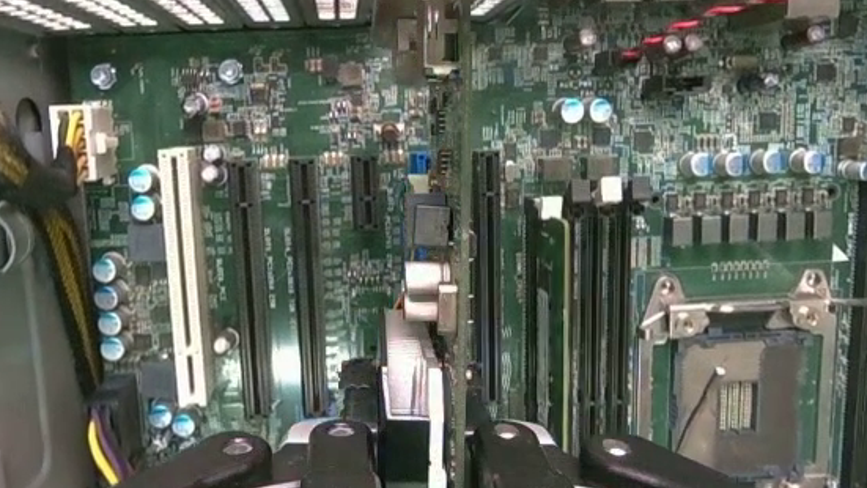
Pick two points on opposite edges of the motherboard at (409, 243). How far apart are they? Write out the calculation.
True size ≈ 27.6 cm
Opposite edges: (91, 236), (854, 253)
Size in the image = sqrt((854 - 91)^2 + (253 - 236)^2) = 763 px
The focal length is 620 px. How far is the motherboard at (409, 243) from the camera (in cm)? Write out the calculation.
Distance from the camera = focal length * true size / size in the image = 620 * 27.6 / 763 = 22.4 cm
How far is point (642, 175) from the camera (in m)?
0.22
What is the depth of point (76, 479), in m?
0.21
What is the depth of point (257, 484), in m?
0.10
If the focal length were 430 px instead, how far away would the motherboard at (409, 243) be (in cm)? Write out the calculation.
Distance from the camera = focal length * true size / size in the image = 430 * 27.6 / 763 = 15.6 cm
